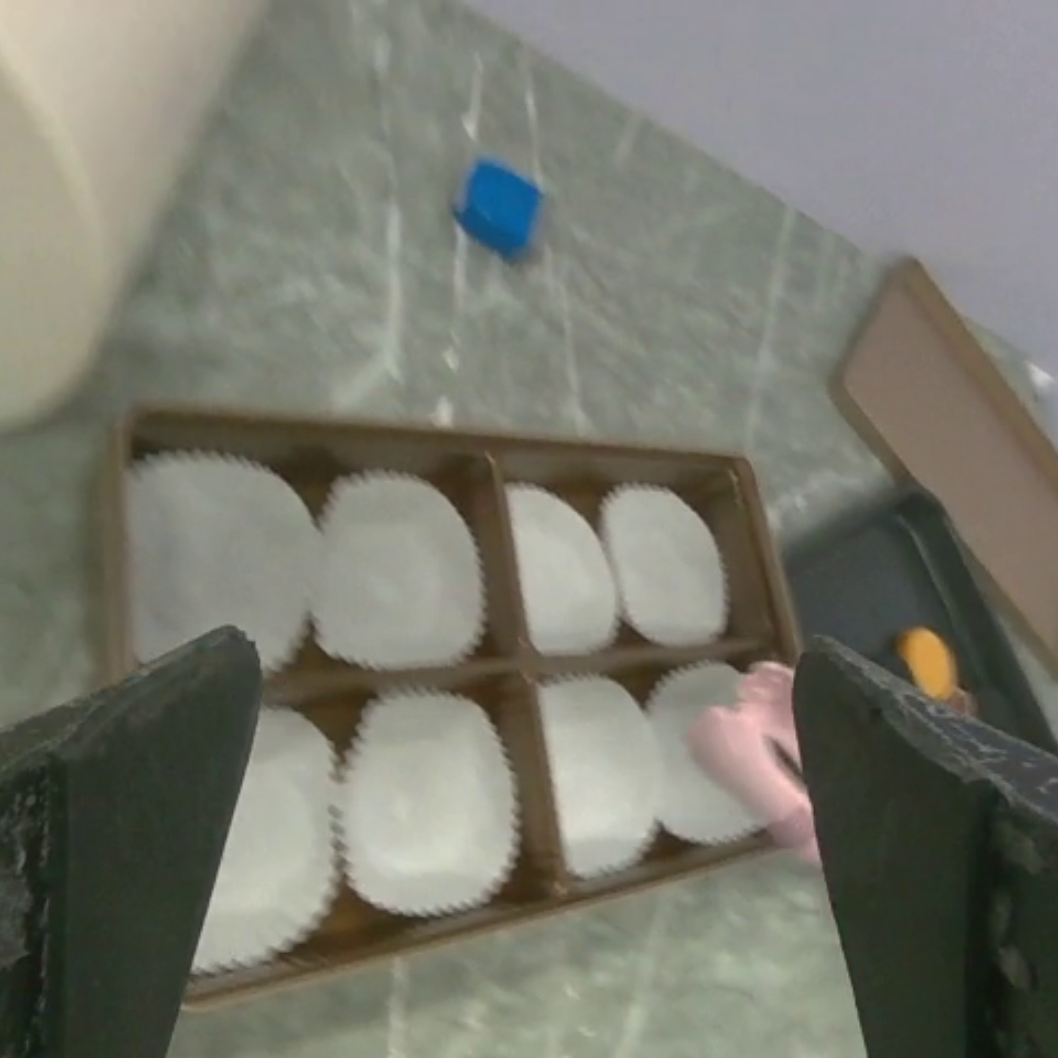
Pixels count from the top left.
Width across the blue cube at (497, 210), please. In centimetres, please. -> 4.4 cm
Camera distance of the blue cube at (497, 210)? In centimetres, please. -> 50.7 cm
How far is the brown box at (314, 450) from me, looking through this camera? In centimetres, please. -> 38.3 cm
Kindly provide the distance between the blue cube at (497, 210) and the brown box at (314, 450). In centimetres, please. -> 19.8 cm
